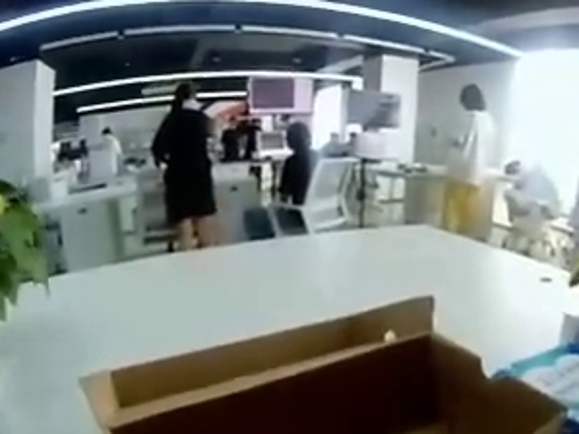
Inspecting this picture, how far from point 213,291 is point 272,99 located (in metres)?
2.834

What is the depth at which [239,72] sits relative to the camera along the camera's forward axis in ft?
20.612

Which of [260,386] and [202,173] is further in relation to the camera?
[202,173]

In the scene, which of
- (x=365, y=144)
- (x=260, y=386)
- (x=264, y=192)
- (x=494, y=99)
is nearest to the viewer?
(x=260, y=386)

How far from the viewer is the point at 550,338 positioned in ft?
1.563

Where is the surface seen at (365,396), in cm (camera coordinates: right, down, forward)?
(6.1, 15.2, 32.1)

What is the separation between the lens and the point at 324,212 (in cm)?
295.2

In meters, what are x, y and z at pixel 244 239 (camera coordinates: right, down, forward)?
(-0.338, 0.158, 3.096)

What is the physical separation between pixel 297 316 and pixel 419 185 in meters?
4.093

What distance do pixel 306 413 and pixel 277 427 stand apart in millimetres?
27

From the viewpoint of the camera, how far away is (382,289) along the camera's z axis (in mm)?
700

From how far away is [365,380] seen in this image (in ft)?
1.047

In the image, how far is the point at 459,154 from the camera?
3.536 metres

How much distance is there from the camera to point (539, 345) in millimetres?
457

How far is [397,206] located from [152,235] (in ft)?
9.875

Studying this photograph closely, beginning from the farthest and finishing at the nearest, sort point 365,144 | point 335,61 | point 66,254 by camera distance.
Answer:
1. point 335,61
2. point 365,144
3. point 66,254

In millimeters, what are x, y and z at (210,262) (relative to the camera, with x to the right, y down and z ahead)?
(-187, 98, 943)

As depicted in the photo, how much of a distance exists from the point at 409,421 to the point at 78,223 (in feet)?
9.802

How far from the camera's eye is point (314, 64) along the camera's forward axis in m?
6.615

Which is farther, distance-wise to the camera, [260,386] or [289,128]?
[289,128]

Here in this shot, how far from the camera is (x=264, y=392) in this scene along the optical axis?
28.4 cm

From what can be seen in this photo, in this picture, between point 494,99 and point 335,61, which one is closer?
point 494,99

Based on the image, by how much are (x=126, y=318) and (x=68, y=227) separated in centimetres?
254.0
